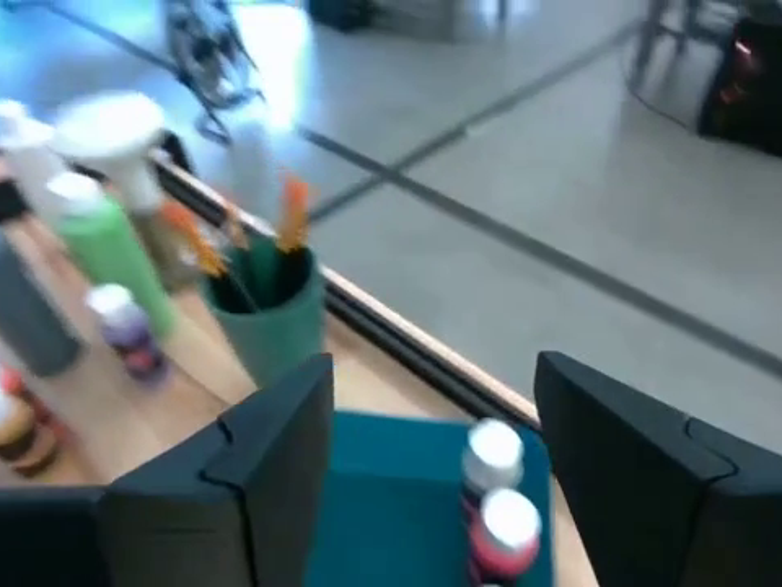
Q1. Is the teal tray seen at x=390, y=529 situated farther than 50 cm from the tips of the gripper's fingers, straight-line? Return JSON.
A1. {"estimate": false}

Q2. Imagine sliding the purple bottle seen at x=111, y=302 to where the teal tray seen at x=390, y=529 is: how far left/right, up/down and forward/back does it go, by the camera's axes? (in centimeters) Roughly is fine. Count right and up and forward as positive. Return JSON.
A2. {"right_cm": 21, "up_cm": -16, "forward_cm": -3}

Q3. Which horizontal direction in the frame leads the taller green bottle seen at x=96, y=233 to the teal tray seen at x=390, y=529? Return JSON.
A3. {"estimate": "right"}

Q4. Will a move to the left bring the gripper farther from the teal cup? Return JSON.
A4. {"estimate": false}

